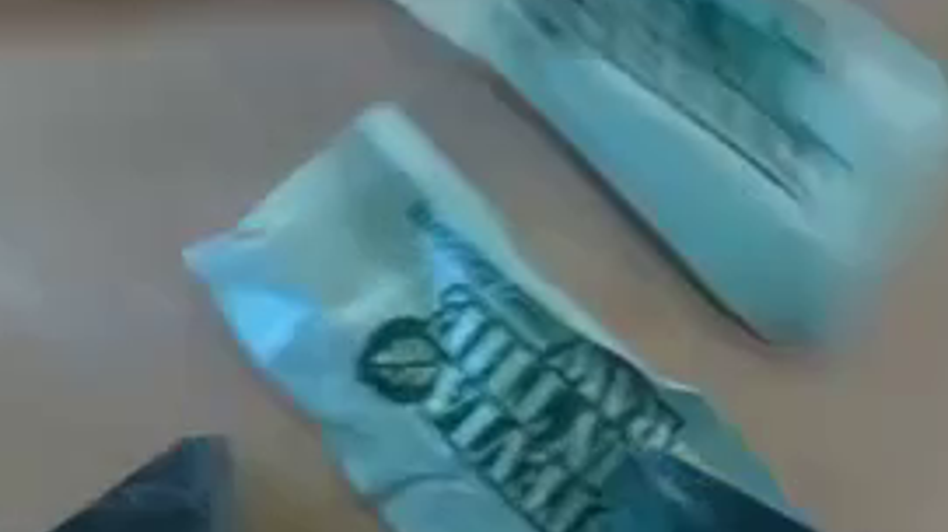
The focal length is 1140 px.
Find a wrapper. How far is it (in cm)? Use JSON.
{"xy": [526, 411], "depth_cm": 10.5}
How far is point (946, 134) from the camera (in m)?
0.108
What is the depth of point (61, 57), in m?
0.099
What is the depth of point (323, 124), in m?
0.103
